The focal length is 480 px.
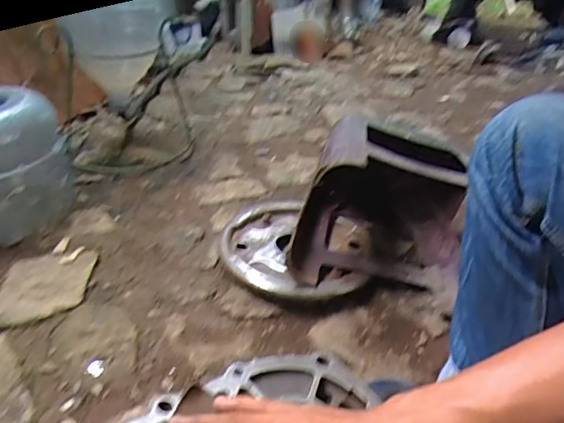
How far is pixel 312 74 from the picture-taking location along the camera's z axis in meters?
1.675

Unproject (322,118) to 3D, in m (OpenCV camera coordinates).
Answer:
(0.124, -0.286, 1.481)

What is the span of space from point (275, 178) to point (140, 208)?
345 mm

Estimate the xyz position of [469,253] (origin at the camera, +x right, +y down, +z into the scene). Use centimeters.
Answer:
(19.0, 4.3, 49.6)

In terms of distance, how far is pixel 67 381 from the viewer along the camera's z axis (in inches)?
26.54

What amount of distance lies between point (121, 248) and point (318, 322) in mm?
404

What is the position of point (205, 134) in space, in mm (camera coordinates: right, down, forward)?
(-204, -205, 1276)

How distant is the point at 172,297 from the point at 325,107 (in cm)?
93.6

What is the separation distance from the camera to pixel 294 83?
1.640m

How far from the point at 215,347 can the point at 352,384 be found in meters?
0.366

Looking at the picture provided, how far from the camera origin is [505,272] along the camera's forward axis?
17.87 inches

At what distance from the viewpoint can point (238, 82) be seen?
5.064 feet

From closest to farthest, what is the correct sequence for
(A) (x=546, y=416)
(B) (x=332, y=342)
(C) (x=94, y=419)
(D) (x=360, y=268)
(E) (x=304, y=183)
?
1. (A) (x=546, y=416)
2. (C) (x=94, y=419)
3. (B) (x=332, y=342)
4. (D) (x=360, y=268)
5. (E) (x=304, y=183)

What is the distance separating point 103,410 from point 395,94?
1.379 meters

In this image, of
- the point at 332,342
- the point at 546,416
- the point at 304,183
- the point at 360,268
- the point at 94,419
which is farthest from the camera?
the point at 304,183

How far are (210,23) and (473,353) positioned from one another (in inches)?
61.04

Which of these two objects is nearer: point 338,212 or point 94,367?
point 94,367

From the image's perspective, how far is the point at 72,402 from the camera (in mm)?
652

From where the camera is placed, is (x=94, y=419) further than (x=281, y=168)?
No

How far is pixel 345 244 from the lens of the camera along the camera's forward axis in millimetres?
961

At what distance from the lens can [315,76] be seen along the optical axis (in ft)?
5.495

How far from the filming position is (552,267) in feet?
1.413

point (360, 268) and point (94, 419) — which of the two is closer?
point (94, 419)
